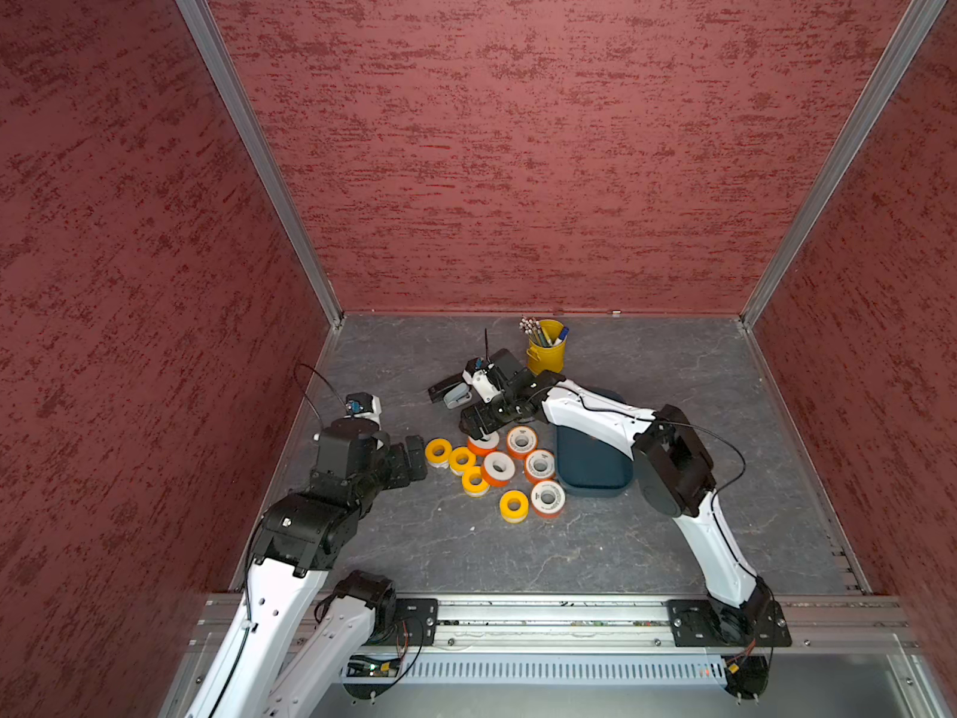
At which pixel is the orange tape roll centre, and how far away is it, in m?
(498, 468), 0.921 m
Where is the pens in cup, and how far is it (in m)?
(530, 326), 0.978 m
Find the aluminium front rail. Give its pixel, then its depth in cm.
(463, 623), 76.6 cm
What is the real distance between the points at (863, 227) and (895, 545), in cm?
60.4
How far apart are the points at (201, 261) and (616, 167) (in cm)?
81.6
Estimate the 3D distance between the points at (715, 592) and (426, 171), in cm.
95.0
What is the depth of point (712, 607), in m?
0.69
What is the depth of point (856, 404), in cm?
87.6
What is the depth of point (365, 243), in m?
1.09
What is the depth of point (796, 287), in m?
1.07
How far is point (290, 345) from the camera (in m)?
1.05
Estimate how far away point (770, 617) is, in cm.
76.1
